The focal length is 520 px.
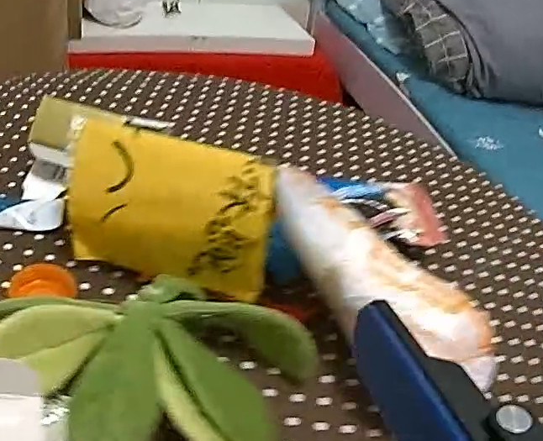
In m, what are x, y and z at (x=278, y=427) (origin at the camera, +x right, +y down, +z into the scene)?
(0.006, 0.084, 0.199)

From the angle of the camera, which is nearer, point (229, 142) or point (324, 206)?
point (324, 206)

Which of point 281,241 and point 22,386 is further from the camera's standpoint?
point 281,241

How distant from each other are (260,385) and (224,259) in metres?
0.06

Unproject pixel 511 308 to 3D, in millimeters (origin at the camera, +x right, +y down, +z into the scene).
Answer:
(142, 53, 276)

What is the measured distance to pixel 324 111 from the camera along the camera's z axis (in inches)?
15.88

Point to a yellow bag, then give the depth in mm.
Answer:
[166,210], 208 mm

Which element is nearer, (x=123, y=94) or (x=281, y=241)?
(x=281, y=241)

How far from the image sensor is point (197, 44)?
129.4 cm

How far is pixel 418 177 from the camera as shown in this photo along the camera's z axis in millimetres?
356

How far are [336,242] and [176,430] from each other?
0.322 ft

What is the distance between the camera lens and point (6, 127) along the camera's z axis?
31.1 cm

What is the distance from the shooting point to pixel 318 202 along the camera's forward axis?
0.22 metres

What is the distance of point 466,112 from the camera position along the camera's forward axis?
44.48 inches

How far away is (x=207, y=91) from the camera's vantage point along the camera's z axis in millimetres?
394

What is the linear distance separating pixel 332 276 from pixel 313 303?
4.4cm

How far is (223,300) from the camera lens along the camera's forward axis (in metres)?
0.22

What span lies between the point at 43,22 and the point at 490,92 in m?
1.02

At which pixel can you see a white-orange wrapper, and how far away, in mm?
(384,267), 214 mm

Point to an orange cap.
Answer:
[43, 280]
